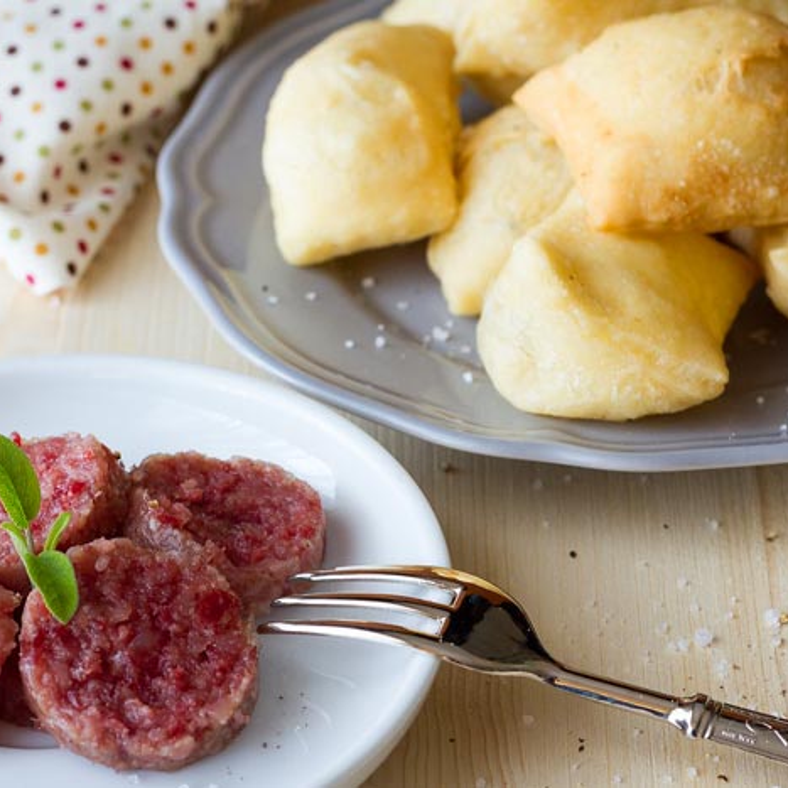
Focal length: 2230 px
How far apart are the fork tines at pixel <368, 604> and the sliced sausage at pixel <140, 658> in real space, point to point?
5.5cm

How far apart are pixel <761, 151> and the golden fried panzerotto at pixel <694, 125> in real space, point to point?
2.0cm

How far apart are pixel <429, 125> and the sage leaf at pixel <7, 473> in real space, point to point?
19.2cm

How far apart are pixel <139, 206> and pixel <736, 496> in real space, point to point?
23.5cm

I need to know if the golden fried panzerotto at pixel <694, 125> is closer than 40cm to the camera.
Nope

